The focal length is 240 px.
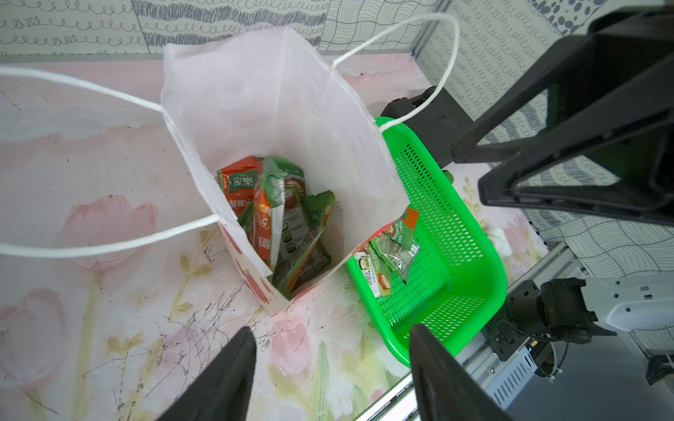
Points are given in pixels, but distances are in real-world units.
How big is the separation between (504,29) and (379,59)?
33.5 centimetres

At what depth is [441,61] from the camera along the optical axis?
81.0 centimetres

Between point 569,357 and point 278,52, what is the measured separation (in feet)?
2.436

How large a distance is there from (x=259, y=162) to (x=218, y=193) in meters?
0.201

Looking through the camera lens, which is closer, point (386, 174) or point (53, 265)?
point (386, 174)

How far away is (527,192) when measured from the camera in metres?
0.117

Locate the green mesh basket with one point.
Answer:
[470,255]

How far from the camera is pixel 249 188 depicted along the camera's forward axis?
0.360 m

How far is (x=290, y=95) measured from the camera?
28.4cm

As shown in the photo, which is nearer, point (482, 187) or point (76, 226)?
point (482, 187)

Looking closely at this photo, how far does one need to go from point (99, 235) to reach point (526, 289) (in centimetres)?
79.7

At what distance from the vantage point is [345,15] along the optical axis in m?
0.639

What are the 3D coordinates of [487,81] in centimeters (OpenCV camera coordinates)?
(46.2, -34.4, 70.3)

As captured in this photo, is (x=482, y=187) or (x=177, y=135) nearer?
(x=482, y=187)

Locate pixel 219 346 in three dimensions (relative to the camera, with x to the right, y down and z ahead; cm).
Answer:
(-15.6, 18.4, 32.8)

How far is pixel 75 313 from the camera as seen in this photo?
29.8cm

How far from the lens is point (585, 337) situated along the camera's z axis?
360mm

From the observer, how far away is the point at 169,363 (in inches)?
12.02
